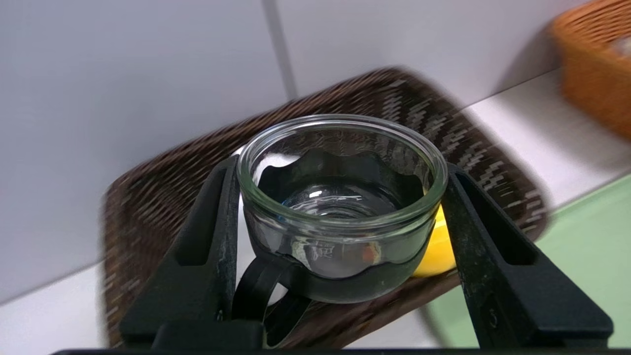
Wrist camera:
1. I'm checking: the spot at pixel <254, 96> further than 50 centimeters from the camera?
no
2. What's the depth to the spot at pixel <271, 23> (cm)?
around 24.5 centimeters
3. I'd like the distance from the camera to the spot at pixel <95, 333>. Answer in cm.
around 30.5 centimeters
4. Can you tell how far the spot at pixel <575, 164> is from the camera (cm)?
around 32.9 centimeters
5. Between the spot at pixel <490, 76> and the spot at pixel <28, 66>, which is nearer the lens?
the spot at pixel <28, 66>
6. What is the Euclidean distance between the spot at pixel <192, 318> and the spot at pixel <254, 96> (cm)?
around 24.4 centimeters
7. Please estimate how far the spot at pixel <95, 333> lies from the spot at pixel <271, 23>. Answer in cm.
around 33.0 centimeters
